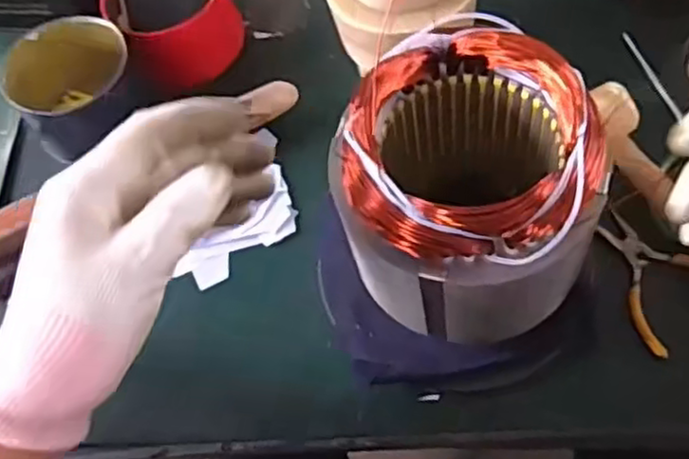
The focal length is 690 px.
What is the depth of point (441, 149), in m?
0.35
